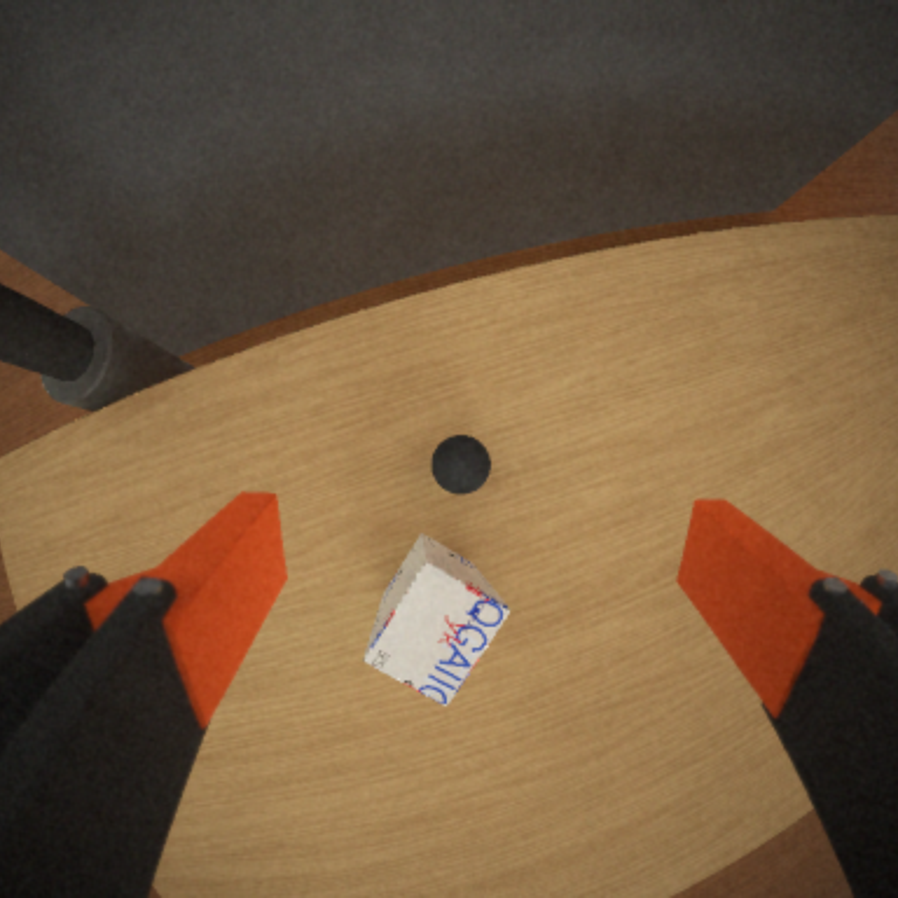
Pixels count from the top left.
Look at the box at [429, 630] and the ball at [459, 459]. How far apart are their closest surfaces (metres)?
approx. 0.036 meters

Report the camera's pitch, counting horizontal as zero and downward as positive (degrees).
approx. 84 deg

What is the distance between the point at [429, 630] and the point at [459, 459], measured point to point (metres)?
approx. 0.141 meters

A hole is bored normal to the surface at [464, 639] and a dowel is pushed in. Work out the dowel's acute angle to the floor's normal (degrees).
approx. 0 deg

